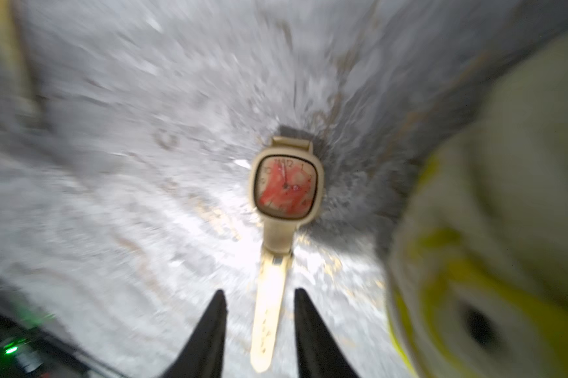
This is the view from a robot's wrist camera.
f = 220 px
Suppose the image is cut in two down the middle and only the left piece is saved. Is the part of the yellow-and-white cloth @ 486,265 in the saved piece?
no
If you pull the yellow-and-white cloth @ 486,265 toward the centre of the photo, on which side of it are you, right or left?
left
